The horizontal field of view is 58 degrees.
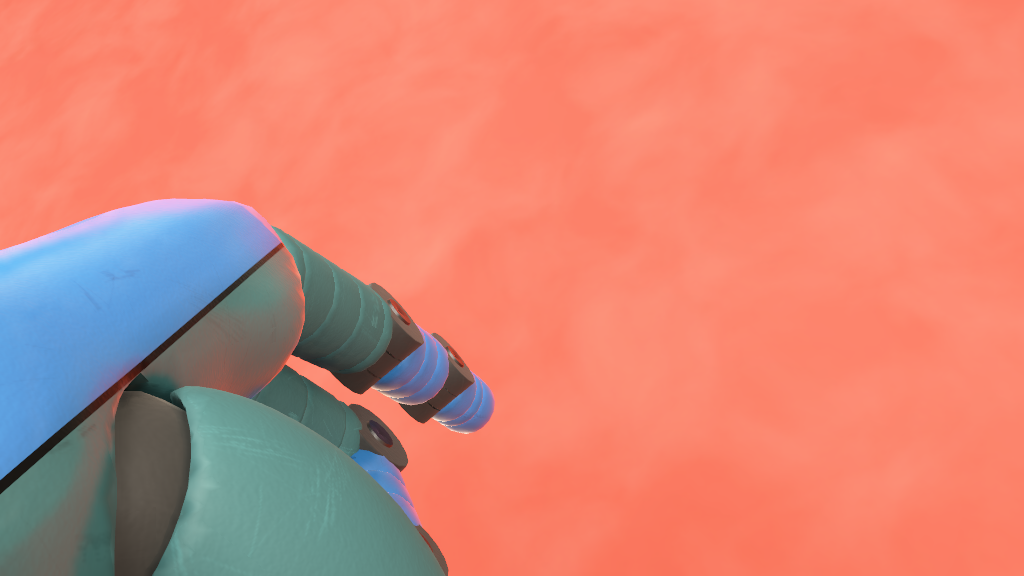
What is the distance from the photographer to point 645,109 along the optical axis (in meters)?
0.353

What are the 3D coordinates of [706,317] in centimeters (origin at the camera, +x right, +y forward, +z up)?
(6.3, 29.6, -1.0)

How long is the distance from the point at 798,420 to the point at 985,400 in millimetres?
49

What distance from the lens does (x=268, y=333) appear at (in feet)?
0.372

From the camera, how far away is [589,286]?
0.320 m

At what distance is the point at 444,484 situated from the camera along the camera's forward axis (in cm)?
30.2

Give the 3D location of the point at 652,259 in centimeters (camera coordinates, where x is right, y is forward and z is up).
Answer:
(4.8, 31.6, 1.0)

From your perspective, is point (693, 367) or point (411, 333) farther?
point (693, 367)

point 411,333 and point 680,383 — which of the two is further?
point 680,383

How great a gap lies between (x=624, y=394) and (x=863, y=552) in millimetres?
85

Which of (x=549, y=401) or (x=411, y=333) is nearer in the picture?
(x=411, y=333)

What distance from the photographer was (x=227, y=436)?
8.4 cm

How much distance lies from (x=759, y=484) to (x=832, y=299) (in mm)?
63

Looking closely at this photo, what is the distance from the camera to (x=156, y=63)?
1.703 feet

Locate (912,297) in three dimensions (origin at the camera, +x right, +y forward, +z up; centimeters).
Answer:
(11.9, 27.2, -0.3)

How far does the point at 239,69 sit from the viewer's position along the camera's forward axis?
1.580 ft

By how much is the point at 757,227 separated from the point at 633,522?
0.350 feet

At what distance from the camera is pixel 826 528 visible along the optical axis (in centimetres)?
24.8

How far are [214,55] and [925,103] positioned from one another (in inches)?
14.28

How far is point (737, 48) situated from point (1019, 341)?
0.505 feet

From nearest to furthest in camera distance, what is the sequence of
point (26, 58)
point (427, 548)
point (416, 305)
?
point (427, 548)
point (416, 305)
point (26, 58)

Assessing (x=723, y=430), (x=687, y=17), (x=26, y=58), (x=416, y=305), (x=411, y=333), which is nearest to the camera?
(x=411, y=333)

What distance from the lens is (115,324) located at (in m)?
0.087
